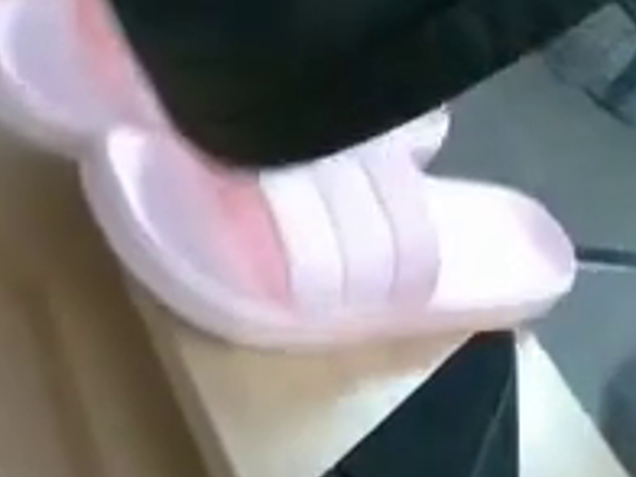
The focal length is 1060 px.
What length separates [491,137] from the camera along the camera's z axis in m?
2.917

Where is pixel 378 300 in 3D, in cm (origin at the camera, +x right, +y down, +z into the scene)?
(2.5, 2.4, 42.9)

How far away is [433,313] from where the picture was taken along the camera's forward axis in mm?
463

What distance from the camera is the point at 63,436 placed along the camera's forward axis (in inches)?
16.31

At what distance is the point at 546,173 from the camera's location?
2914mm

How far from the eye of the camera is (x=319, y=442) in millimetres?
403

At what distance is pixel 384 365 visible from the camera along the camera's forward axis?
0.453m

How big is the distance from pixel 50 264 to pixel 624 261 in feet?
8.075

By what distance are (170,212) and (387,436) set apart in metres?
0.342

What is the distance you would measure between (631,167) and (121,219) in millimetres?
3028

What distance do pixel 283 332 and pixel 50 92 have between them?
132 mm

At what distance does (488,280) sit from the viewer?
0.482 meters

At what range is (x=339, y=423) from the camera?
41.4 centimetres

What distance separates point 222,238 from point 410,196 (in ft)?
0.256

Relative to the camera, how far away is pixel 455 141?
280.3 cm

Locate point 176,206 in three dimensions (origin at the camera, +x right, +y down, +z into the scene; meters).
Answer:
(-0.051, -0.013, 0.422)

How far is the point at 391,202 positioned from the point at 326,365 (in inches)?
2.76

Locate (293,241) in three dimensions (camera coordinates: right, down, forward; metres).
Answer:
(-0.007, 0.001, 0.413)
